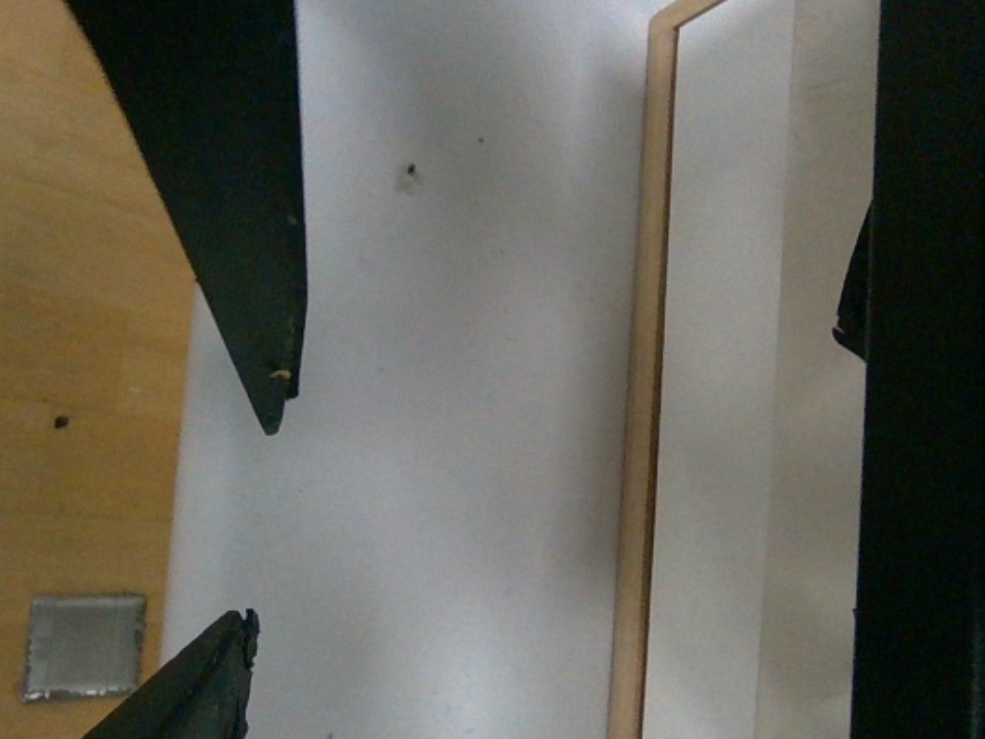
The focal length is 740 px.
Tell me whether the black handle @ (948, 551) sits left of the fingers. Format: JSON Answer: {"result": false}
